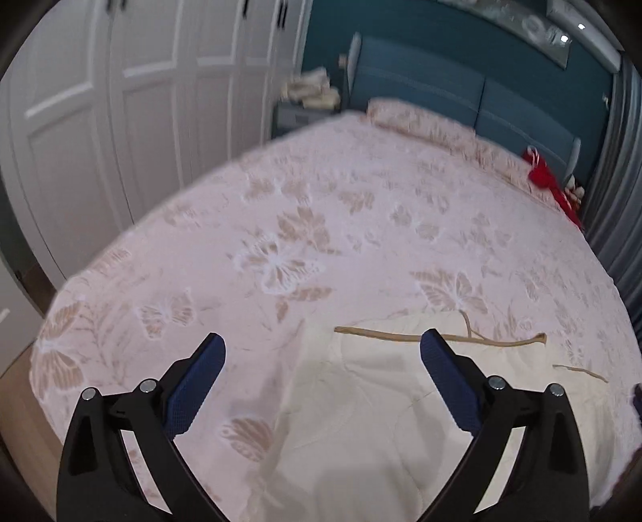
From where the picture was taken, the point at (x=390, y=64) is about 121 centimeters away.
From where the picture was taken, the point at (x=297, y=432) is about 18 centimeters away.
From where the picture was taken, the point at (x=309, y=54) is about 144 centimeters away.
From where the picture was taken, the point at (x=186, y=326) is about 23 centimeters away.
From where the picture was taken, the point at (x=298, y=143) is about 71 centimeters away.
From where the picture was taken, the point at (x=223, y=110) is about 107 centimeters away.
